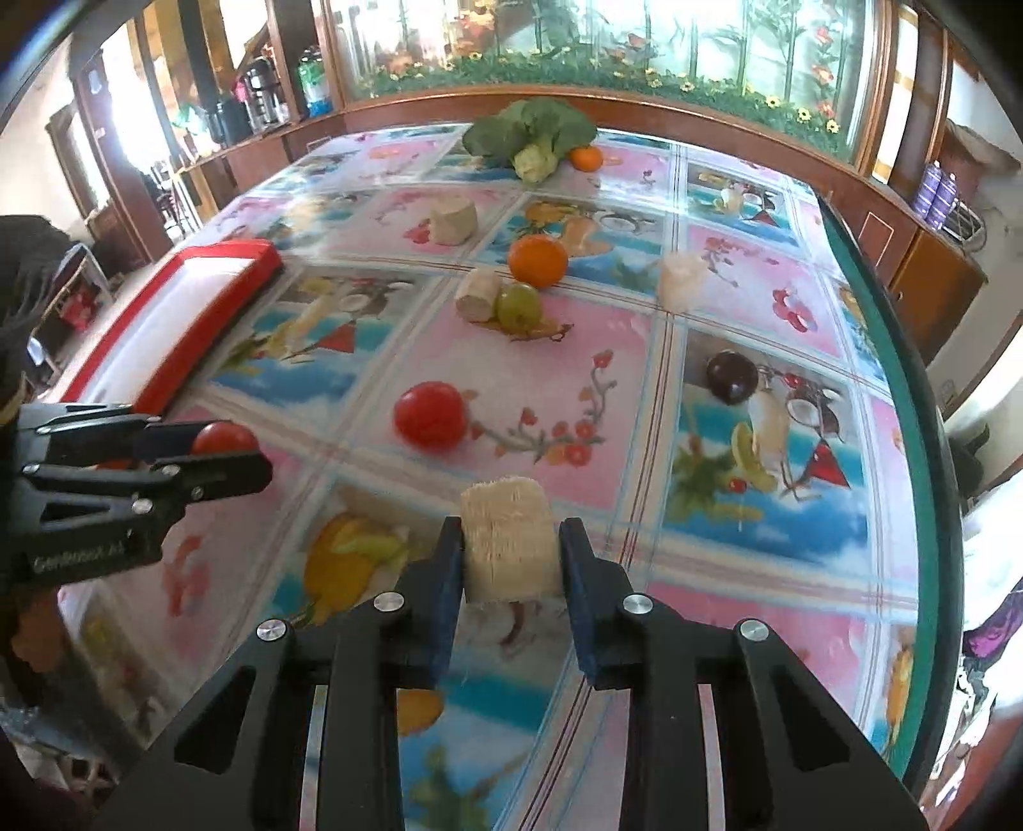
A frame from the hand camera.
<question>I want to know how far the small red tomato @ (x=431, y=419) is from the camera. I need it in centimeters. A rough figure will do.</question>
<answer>The depth is 16 centimeters.</answer>
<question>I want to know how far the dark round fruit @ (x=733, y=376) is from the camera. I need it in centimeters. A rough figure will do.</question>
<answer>The depth is 17 centimeters.</answer>
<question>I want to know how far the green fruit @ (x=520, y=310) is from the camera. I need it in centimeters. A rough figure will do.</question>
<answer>The depth is 20 centimeters.</answer>
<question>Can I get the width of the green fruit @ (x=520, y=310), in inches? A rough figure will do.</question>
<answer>About 1 inch, judging by the image.</answer>
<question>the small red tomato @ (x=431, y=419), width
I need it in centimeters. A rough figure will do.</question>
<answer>That'd be about 3 centimeters.</answer>
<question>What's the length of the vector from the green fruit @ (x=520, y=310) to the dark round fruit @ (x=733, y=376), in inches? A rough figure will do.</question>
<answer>Estimated: 4 inches.</answer>
